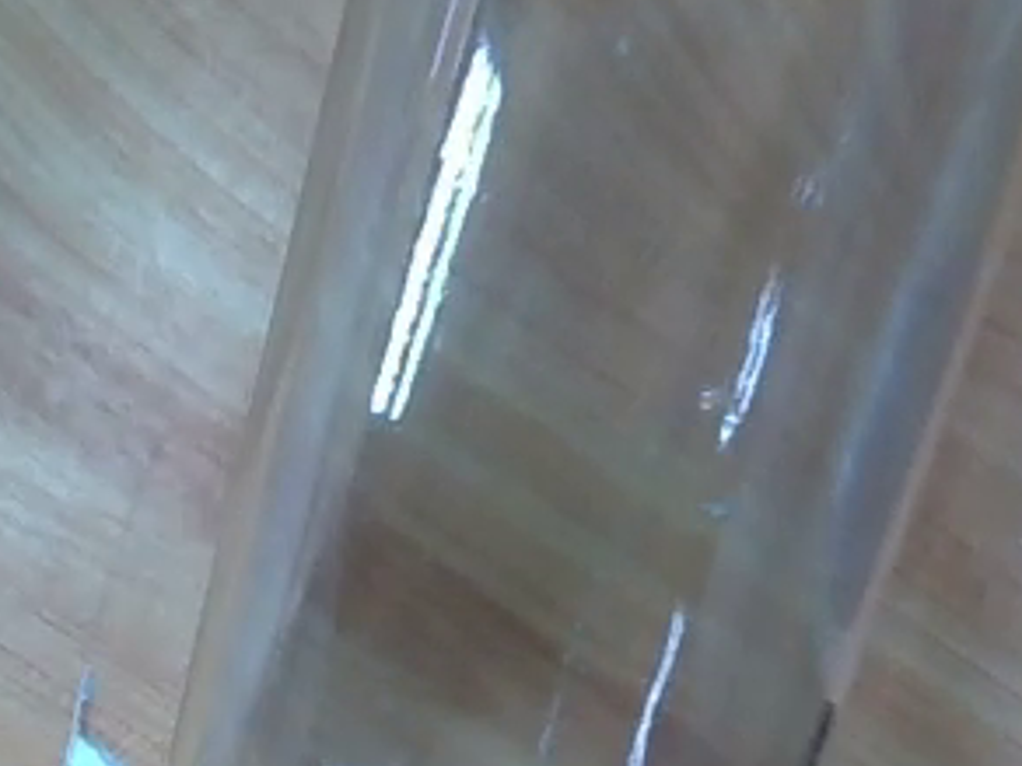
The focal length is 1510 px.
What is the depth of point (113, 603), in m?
0.17
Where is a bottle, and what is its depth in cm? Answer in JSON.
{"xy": [712, 1], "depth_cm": 15.5}
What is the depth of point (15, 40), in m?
0.16
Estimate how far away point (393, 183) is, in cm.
16.0
